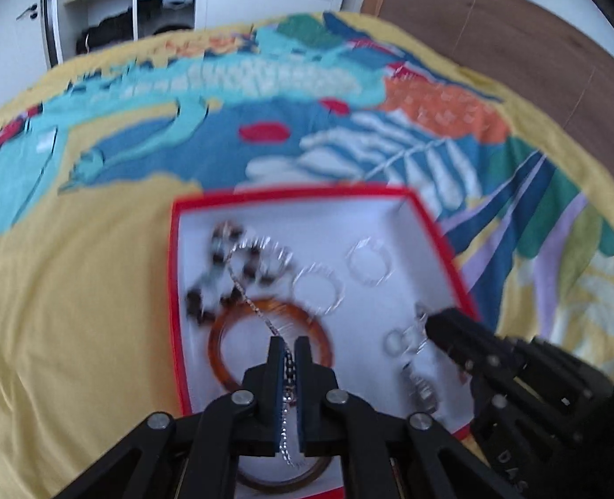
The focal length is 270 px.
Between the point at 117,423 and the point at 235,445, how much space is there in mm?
124

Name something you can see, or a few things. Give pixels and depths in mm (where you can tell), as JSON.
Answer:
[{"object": "amber bangle", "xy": [222, 329]}, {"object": "thin silver chain", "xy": [249, 300]}, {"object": "red-rimmed white tray", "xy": [434, 223], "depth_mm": 215}, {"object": "dark bead bracelet", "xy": [200, 307]}]

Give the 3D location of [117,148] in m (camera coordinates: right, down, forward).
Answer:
(-0.220, -0.126, 0.247)

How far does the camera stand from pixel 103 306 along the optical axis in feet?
0.499

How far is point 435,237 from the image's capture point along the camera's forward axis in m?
0.212

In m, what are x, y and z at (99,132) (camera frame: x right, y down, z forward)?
(-0.277, -0.170, 0.264)

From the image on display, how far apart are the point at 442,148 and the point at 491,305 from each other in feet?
0.814

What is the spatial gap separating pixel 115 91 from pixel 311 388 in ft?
1.835

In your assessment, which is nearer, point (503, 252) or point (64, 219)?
point (64, 219)

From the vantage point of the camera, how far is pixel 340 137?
12.38 inches

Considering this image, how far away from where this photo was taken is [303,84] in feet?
1.348

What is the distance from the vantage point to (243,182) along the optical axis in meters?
0.244

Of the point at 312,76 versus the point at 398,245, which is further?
the point at 312,76

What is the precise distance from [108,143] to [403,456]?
39.0cm

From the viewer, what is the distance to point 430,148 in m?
0.347

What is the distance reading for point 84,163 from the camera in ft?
0.746

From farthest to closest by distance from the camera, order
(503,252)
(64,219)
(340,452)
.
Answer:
1. (503,252)
2. (64,219)
3. (340,452)

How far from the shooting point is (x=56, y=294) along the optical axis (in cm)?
14.5
